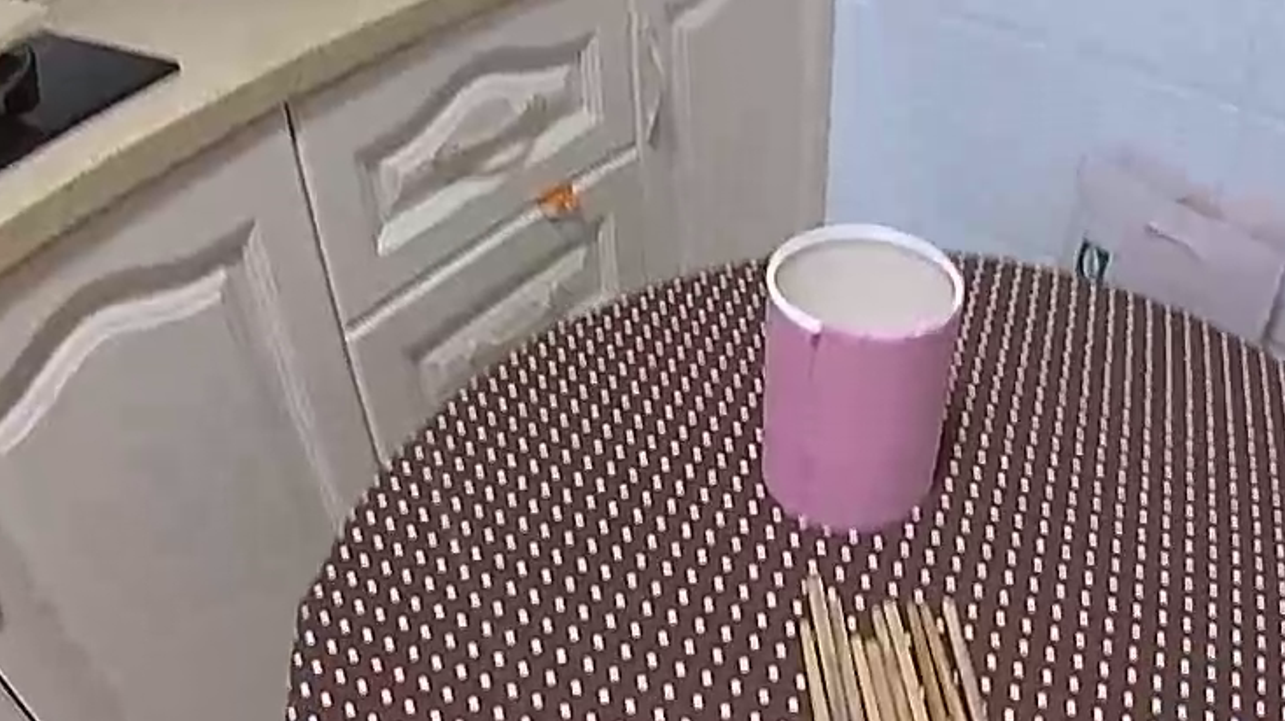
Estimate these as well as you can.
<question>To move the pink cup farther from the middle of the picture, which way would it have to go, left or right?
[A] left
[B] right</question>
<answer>[B]</answer>
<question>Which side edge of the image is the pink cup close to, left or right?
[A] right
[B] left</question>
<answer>[A]</answer>
